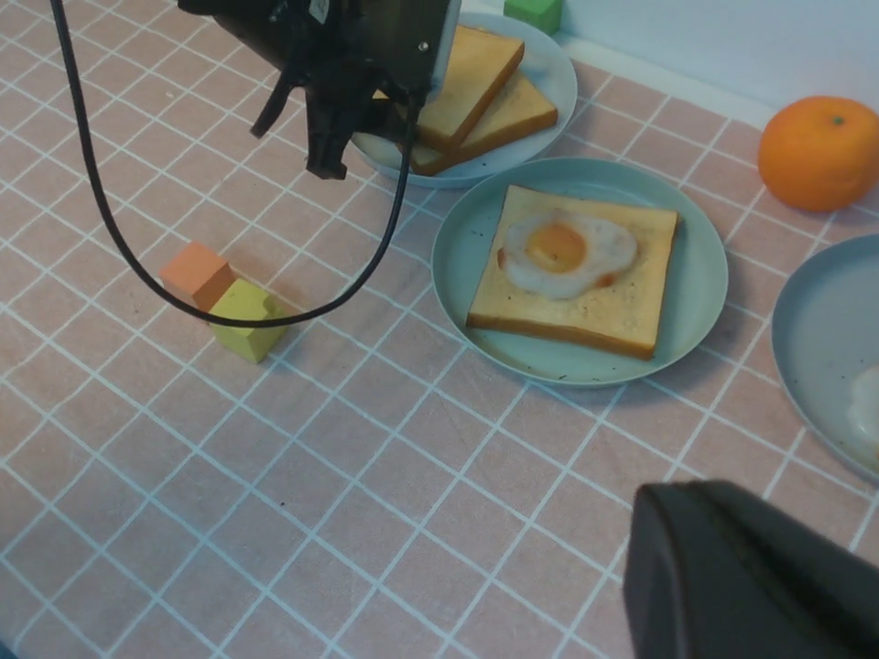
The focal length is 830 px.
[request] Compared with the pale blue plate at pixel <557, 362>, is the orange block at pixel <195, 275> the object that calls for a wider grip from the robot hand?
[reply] no
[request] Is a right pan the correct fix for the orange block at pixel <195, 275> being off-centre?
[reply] no
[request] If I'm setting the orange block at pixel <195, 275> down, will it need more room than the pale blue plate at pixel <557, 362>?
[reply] no
